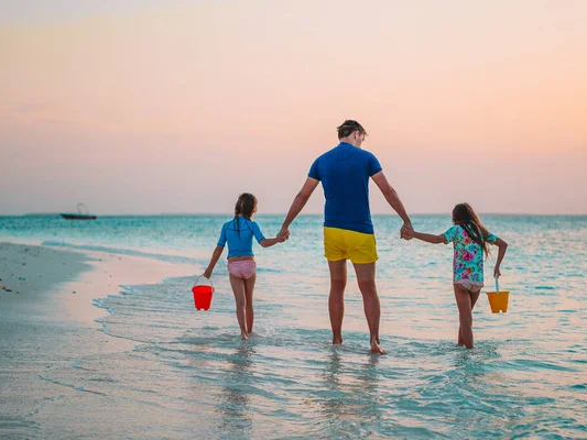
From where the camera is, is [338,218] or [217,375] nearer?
[217,375]

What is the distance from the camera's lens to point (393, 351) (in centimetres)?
664

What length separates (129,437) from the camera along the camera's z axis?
3.61 meters

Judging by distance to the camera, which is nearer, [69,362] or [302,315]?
[69,362]

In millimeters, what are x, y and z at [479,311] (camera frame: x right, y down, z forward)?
(2917, 1442, 9839)

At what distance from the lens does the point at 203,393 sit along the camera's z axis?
4.63 metres

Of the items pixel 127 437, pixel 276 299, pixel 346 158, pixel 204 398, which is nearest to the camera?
pixel 127 437

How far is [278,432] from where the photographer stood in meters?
3.80

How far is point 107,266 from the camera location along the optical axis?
17.2 metres

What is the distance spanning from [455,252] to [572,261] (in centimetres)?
1735

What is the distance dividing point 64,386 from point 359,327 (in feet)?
15.0

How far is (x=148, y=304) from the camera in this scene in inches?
394

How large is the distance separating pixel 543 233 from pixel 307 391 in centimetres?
6157

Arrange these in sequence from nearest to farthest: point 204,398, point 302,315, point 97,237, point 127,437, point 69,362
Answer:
1. point 127,437
2. point 204,398
3. point 69,362
4. point 302,315
5. point 97,237

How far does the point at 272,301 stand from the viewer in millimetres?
10977

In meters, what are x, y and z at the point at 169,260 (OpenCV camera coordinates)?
(-4.45, 1.44, 22.68)

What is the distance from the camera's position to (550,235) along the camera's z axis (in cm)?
5423

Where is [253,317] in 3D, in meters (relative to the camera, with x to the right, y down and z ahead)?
(-0.52, 1.28, 8.30)

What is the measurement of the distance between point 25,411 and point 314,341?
3.69 meters

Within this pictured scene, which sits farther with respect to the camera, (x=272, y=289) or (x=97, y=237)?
(x=97, y=237)

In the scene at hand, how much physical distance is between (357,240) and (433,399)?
2085 millimetres

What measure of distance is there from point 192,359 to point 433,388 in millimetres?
2238

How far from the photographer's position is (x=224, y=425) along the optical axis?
153 inches
